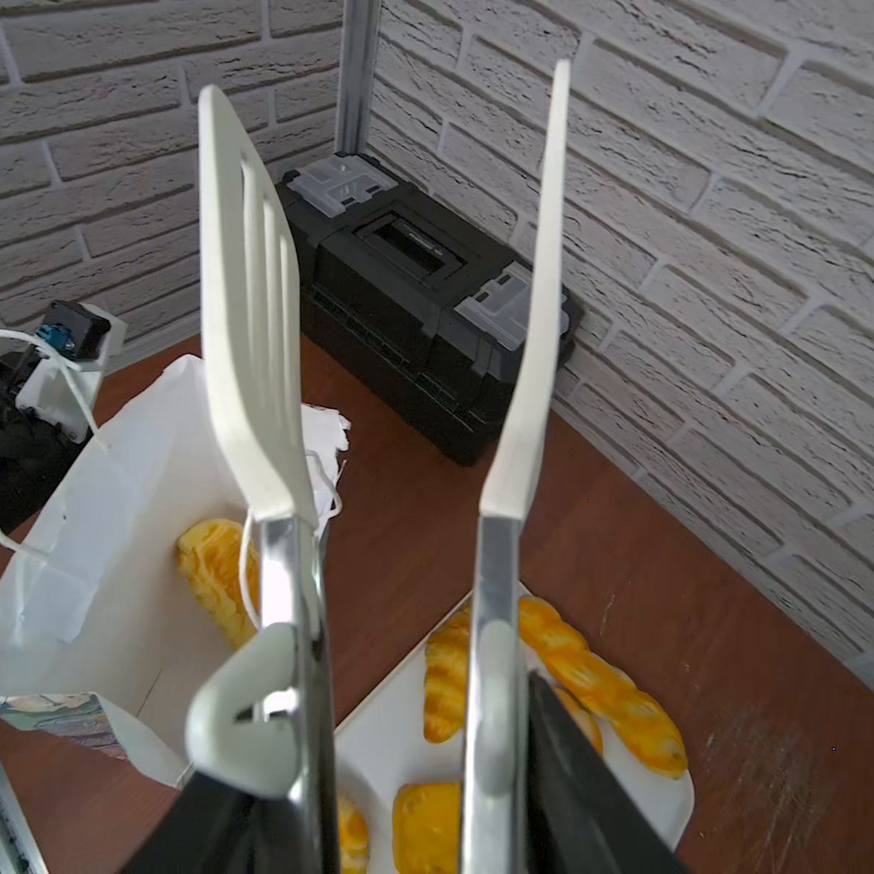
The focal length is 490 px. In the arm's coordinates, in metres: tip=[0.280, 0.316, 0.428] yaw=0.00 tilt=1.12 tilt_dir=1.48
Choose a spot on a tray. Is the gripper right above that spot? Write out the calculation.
Tray: at (387, 757)
Going straight down, the gripper lands at: (312, 800)
Gap right in the image ~ 0.063 m
Gap up in the image ~ 0.031 m
Image right, in the arm's axes = (cos(yaw), sin(yaw)) = (cos(0.00), sin(0.00)) = (1.000, 0.000)
Image up, in the arm's axes = (-sin(yaw), cos(yaw)) = (0.000, 1.000)
Move = gap right * image right + gap up * image up = 0.063 * (1.000, 0.000) + 0.031 * (0.000, 1.000) = (0.063, 0.031) m
Target = tip + move = (0.280, 0.316) + (0.063, 0.031) = (0.343, 0.347) m
Distance to move = sqrt(0.063**2 + 0.031**2) = 0.070 m
Lined up (within 0.02 m)? 0.070 >= 0.02, so no
